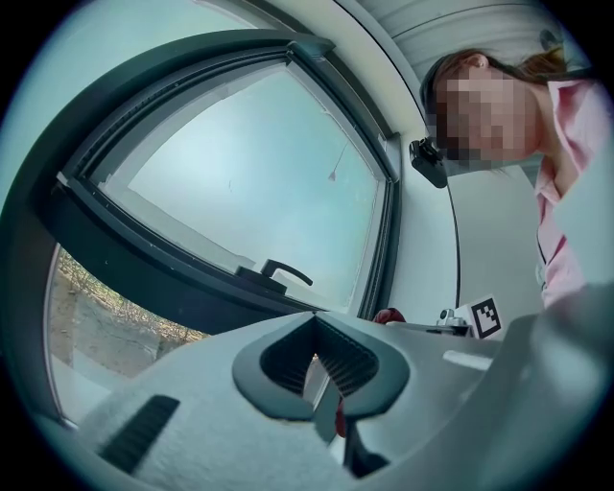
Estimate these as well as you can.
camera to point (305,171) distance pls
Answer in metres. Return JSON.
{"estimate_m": 0.423}
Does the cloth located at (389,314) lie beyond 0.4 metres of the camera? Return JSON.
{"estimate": false}
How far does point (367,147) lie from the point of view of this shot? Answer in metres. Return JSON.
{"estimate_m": 0.599}
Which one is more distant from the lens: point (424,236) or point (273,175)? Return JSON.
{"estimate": "point (424,236)"}
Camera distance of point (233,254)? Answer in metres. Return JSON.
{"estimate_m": 0.283}
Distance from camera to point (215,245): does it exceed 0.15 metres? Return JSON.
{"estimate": true}
